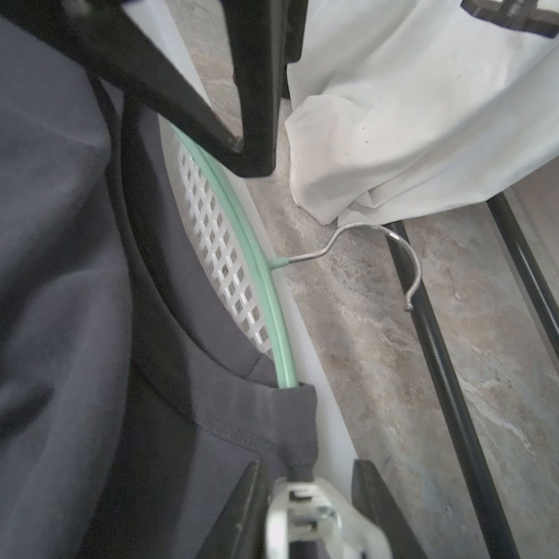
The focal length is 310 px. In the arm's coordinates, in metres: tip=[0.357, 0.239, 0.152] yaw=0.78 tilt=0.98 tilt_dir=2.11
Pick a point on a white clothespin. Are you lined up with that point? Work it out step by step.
White clothespin: pixel (310, 513)
Spot straight below the gripper: (310, 475)
Error right in the picture ≈ -0.007 m
Error up in the picture ≈ -0.007 m
Picture right, in the arm's axes = (cos(yaw), sin(yaw)) = (cos(0.78), sin(0.78)) = (0.711, 0.703)
Picture up, in the arm's axes = (-sin(yaw), cos(yaw)) = (-0.703, 0.711)
Move = error right · picture right + error up · picture up = -0.007 · (0.711, 0.703) + (-0.007) · (-0.703, 0.711) = (0.000, -0.010) m
Goal = tip + move = (0.357, 0.239) + (0.000, -0.010) = (0.357, 0.229) m
Length of the move = √(0.000² + (-0.010)²) = 0.010 m
Lined up (within 0.02 m)? 0.010 < 0.02, so yes
